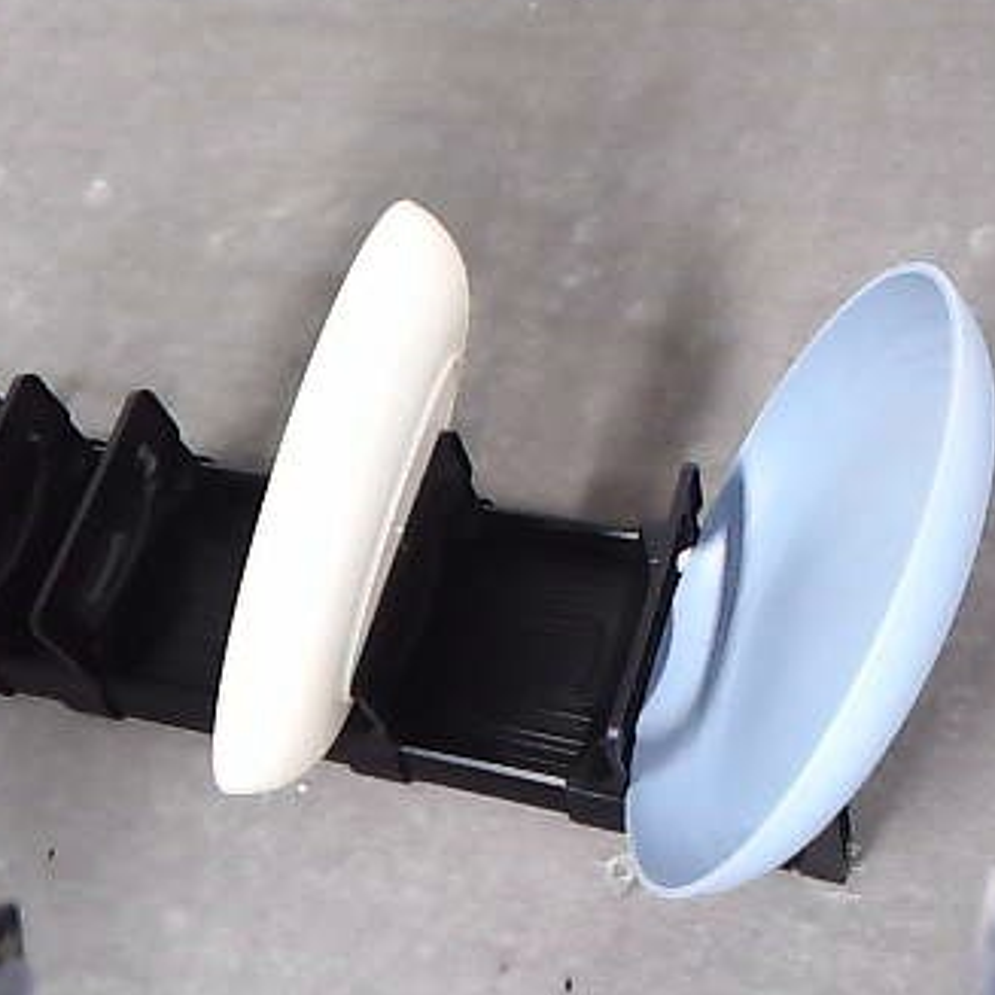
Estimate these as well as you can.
Input: How far is the long black plastic plate rack at x=512, y=643 beyond where the jaws currently end, along the gripper axis? Measure in meters. Format: JSON
Output: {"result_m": 0.381}
Input: Estimate how far the long black plastic plate rack at x=512, y=643 sits to the left or right of the gripper tips. Measure in meters. Format: JSON Count right as positive.
Output: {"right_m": -0.002}
